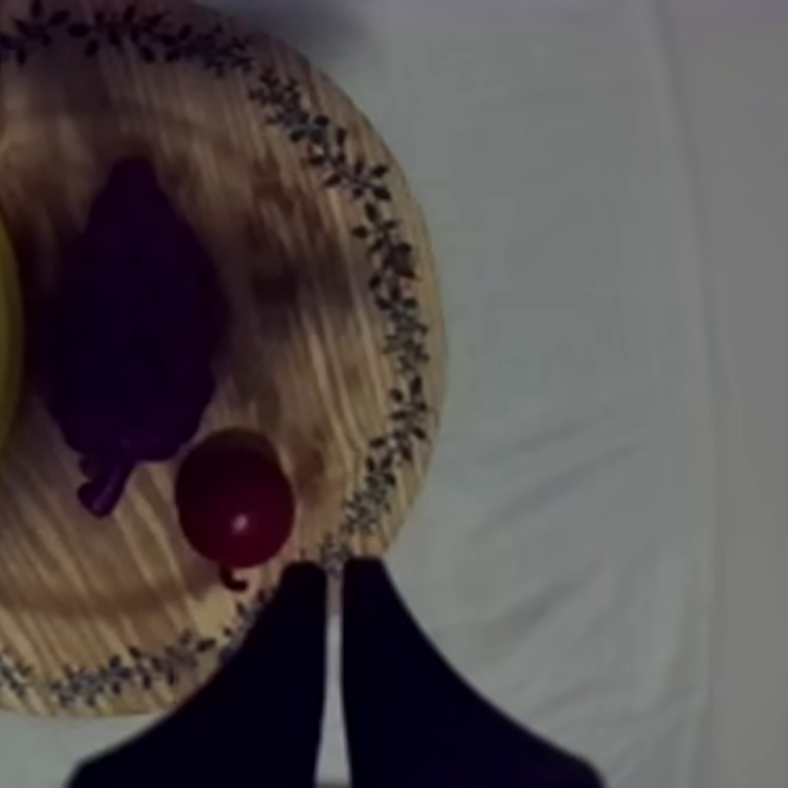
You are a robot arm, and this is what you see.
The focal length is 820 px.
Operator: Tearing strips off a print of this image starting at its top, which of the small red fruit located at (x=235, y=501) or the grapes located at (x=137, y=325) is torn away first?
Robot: the grapes
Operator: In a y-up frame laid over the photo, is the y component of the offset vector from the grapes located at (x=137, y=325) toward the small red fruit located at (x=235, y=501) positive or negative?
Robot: negative
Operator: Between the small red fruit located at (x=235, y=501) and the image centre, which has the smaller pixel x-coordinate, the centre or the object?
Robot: the object
